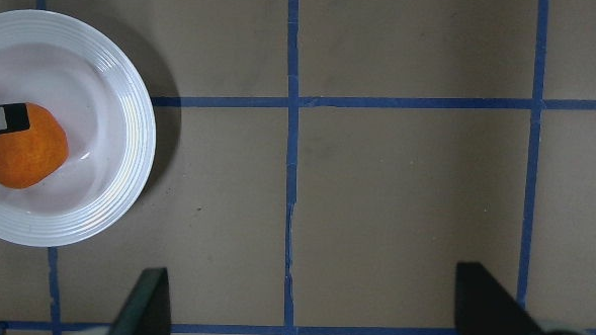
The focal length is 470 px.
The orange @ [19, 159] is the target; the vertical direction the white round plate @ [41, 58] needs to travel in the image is down.
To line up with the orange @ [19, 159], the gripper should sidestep left.
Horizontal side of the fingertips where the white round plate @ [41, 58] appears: left
